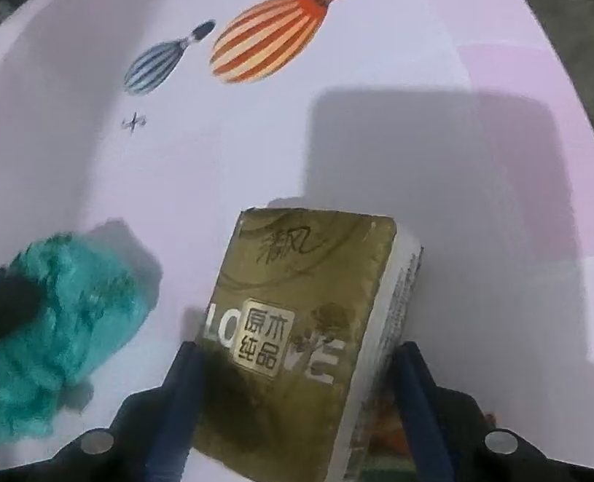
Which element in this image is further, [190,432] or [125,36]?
[125,36]

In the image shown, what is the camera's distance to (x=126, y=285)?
16.2cm

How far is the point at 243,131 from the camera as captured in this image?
0.19 meters

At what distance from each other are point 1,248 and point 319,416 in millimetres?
232

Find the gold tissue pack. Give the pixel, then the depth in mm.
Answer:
(300, 339), 108 mm

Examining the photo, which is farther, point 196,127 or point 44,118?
point 44,118

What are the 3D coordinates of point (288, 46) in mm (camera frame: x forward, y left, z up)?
(198, 4, 92)

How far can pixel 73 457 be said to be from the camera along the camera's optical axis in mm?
69

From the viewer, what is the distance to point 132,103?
228 mm

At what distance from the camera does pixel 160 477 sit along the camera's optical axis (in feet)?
0.25

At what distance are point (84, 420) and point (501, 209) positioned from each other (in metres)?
0.18

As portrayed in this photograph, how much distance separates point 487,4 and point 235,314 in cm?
17.1

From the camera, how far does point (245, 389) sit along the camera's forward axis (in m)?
0.11

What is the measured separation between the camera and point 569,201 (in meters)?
0.13

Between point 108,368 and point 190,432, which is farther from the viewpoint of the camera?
point 108,368

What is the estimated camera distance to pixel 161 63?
233 mm

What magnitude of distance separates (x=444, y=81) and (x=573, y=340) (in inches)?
4.17

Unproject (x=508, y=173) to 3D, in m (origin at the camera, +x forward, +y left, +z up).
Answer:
(0.138, -0.071, 0.023)

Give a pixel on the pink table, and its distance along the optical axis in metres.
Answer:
(548, 121), 0.141 metres
